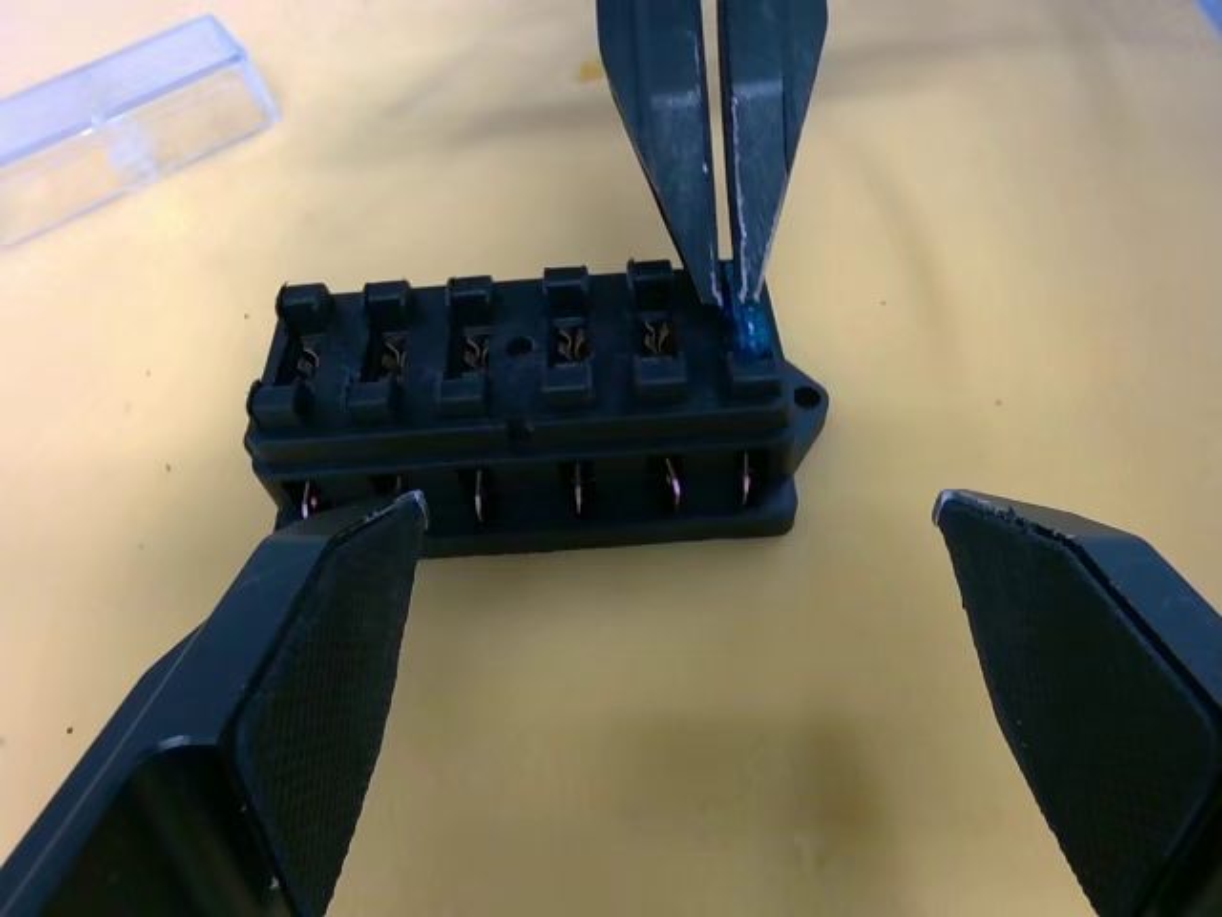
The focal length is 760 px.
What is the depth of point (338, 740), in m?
0.073
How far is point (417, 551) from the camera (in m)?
0.100
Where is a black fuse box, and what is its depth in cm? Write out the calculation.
Location: (569, 409)
Endpoints: (249, 429), (823, 391)
Size in the image = sqrt((823 - 249)**2 + (429 - 391)**2) = 575 px
Physical size ~ 10.1 cm
Depth = focal length * physical size / size in the image = 760 * 10.1 / 575 = 13.3 cm
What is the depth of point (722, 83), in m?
0.116
